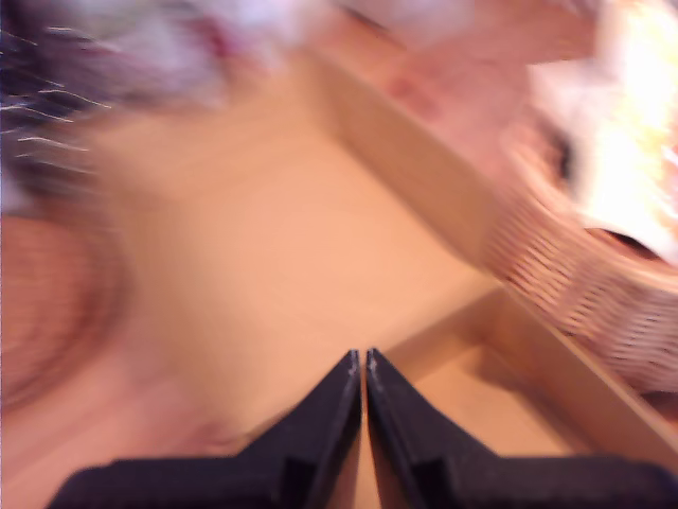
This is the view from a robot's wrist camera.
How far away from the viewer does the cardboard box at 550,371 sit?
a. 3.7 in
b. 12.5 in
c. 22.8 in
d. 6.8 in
b.

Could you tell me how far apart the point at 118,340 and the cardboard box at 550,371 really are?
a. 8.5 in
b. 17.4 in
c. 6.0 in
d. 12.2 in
d.

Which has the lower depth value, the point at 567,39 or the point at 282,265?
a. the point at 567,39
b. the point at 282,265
b.

